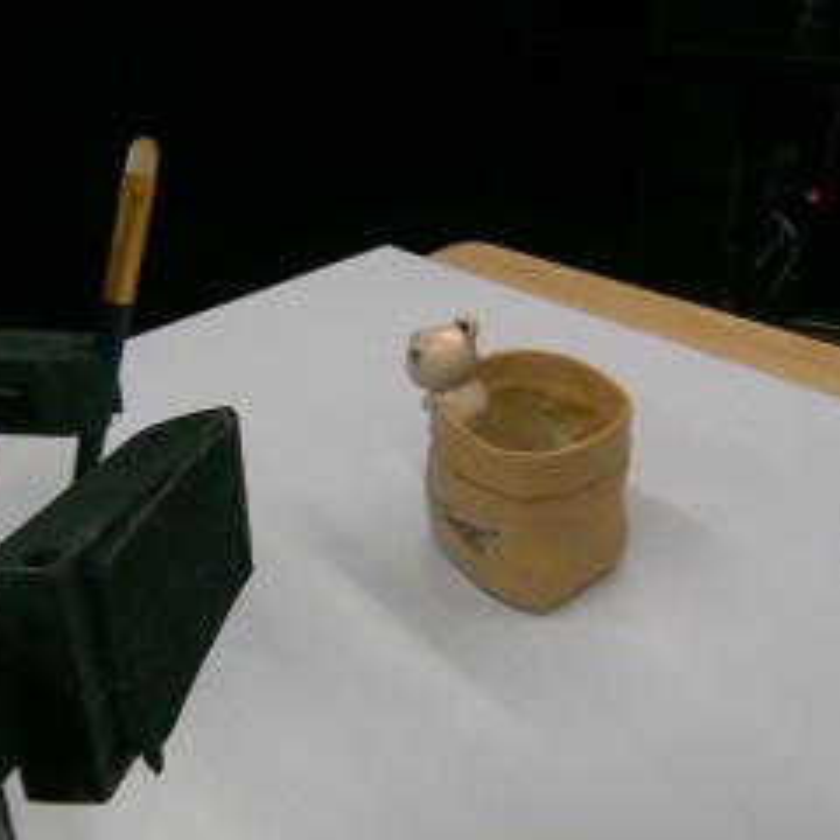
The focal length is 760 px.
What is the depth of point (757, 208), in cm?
184.2
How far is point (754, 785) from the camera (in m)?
0.23
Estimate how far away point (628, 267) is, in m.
1.55
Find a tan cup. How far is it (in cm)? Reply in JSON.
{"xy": [530, 463], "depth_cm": 25.5}
